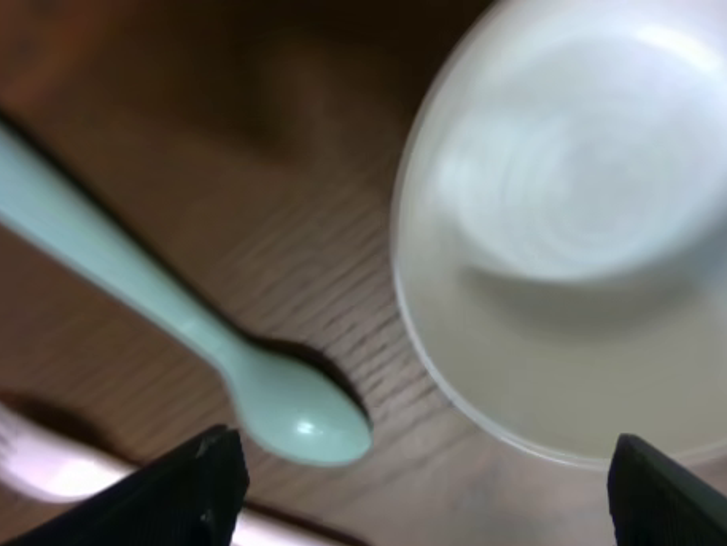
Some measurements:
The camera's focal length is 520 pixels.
(1) Is 20 centimetres more than the distance from the fingertips to the spoon? Return JSON.
Solution: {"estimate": true}
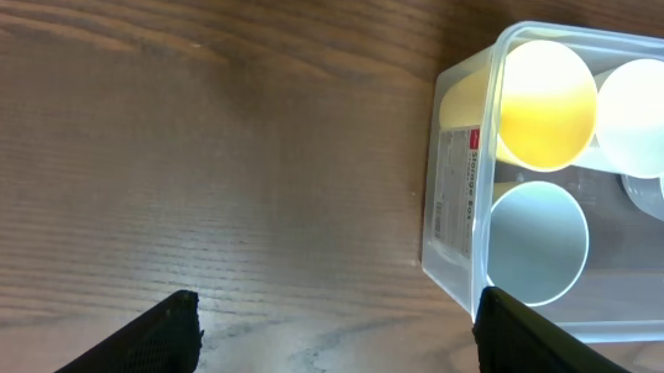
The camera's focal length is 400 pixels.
(2) Is 20 centimetres more than the distance from the fingertips to the container seen at column 643, row 297? Return JSON.
Solution: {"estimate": false}
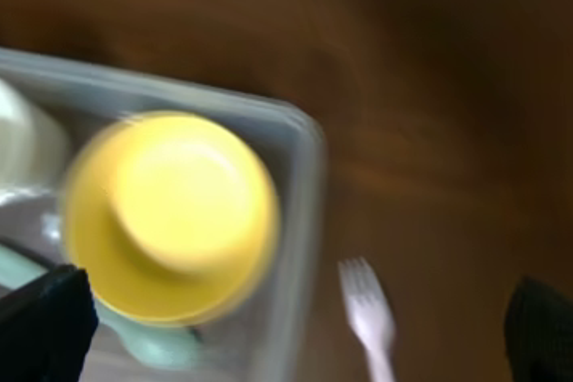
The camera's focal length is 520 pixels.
(3) Is 50 centimetres more than the distance from the fingertips to the fork? Return JSON.
Solution: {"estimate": true}
